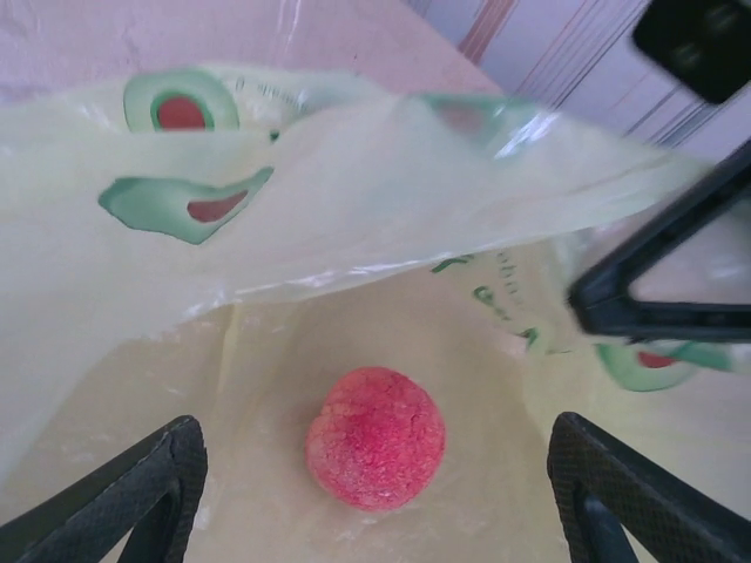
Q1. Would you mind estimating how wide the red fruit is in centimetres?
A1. 5.3 cm.

